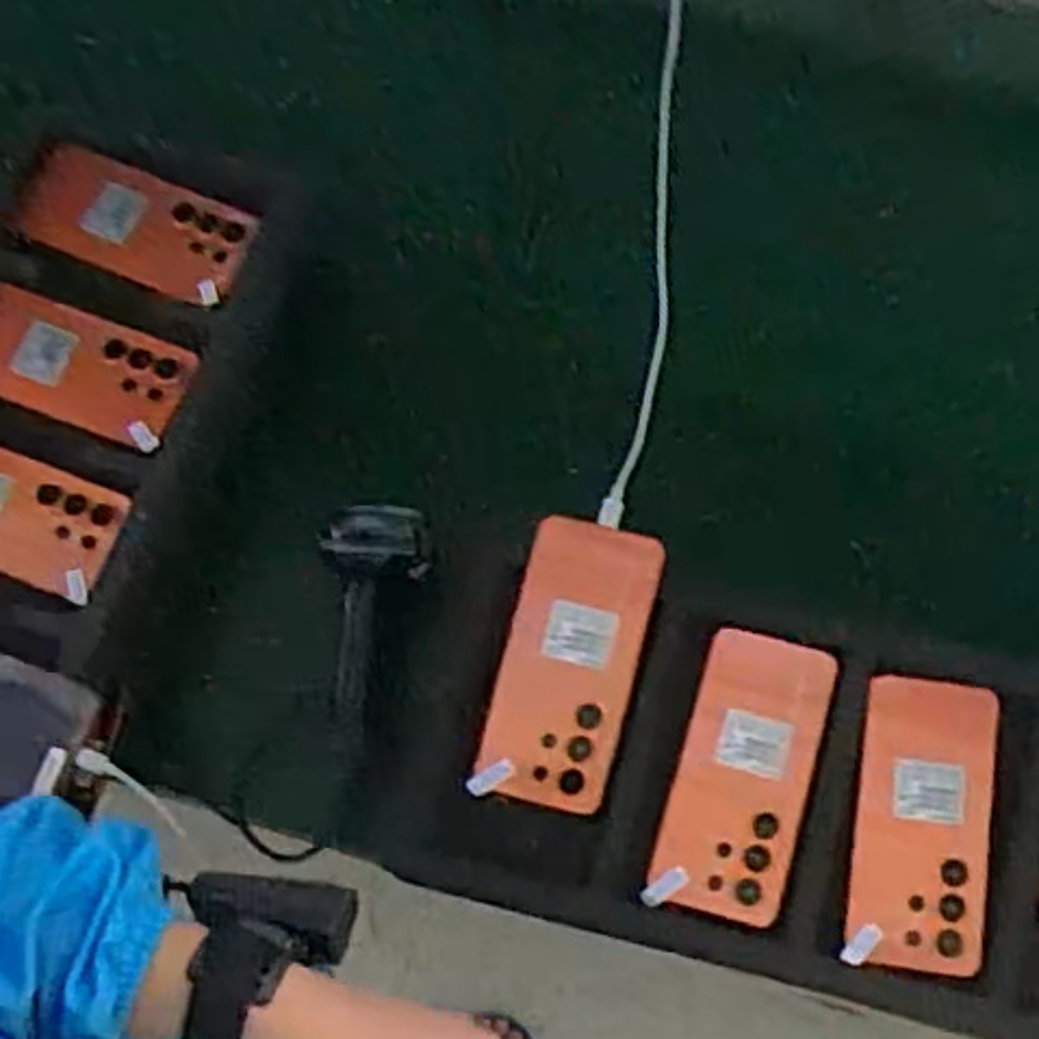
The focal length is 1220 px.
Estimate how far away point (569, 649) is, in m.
0.74
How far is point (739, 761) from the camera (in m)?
0.73
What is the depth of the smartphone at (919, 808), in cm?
72.3
